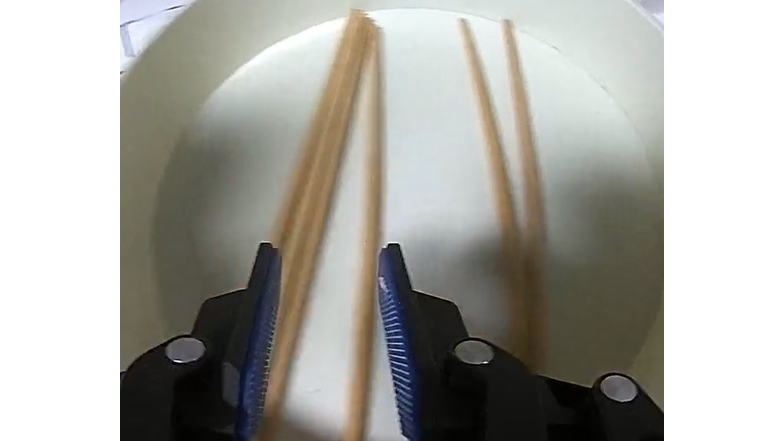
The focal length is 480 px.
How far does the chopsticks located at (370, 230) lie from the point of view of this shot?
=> 224 mm.
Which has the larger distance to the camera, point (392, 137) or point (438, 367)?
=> Point (392, 137).
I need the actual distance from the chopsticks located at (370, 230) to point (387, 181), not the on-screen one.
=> 27 mm.
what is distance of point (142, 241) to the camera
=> 215 mm.
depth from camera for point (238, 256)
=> 222 mm.
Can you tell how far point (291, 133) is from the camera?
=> 249 mm.
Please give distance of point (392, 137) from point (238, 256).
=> 99 mm.
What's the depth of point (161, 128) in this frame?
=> 231 mm.
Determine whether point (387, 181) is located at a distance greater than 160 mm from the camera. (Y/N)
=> Y.
